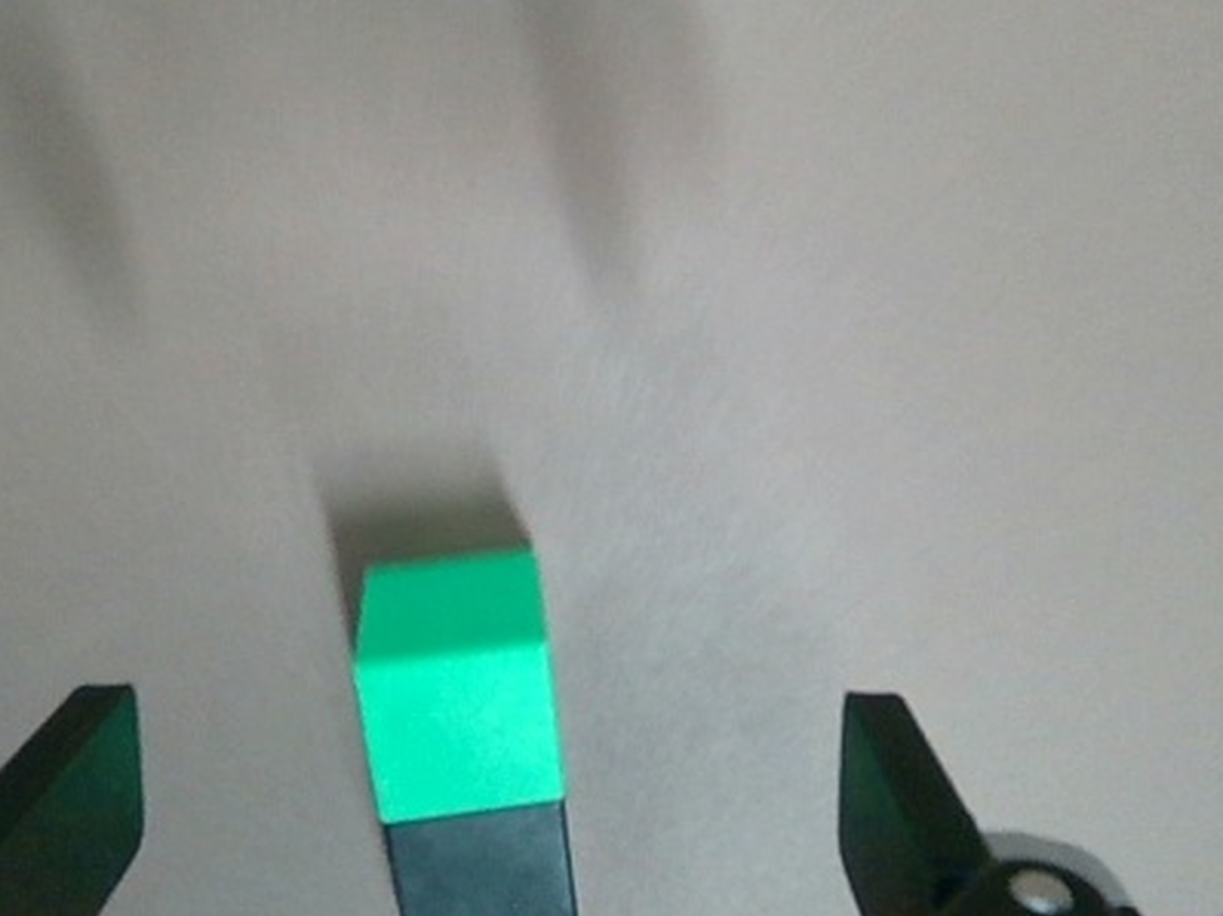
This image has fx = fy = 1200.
Question: Give me a length estimate for the green cube.
Answer: 0.044m.

Question: Ignore everything else; how wide is the green cube?
Answer: I'd estimate 0.031m.

Question: Could you estimate how far the green cube is from the camera?
Answer: It's about 0.194m away.

